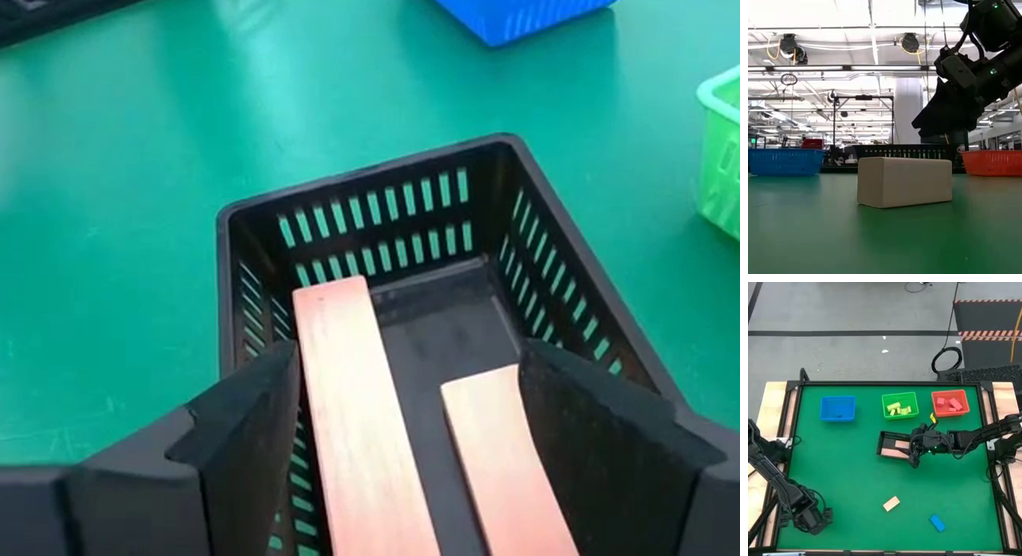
Operator: Is the tan bar at x=355, y=421 positioned less than 0.12 m from the arm's fingertips? (yes/no)
Robot: yes
